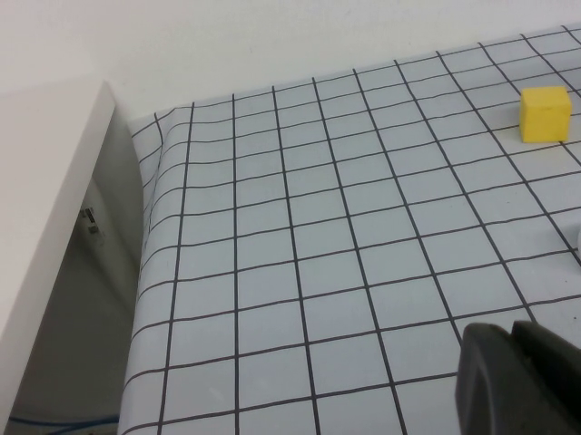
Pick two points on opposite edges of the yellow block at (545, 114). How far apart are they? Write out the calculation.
Actual span ≈ 5.1 cm
Opposite edges: (545, 86), (545, 142)
Span in pixels = 142 - 86 = 56 px
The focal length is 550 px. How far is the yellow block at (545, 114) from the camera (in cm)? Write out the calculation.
Distance = focal length * actual span / span in pixels = 550 * 5.1 / 56 = 50.1 cm
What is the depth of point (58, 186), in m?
0.496
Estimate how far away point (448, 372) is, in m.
0.347
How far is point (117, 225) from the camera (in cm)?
76.8
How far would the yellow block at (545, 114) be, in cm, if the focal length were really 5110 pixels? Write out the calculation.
Distance = focal length * actual span / span in pixels = 5110 * 5.1 / 56 = 465.4 cm
